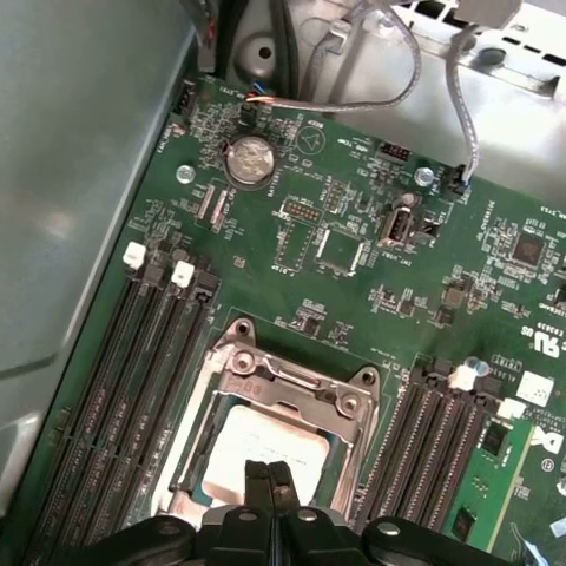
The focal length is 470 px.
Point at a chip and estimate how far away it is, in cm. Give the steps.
Location: (527, 252)
Edges: (523, 263), (533, 235)
Size in the image = sqrt((533 - 523)**2 + (263 - 235)**2) = 30 px
Physical size ~ 1.3 cm
Depth = focal length * physical size / size in the image = 470 * 1.3 / 30 = 20.4 cm
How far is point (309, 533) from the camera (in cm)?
10.0
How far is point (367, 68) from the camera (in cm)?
21.3
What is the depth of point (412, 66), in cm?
21.3
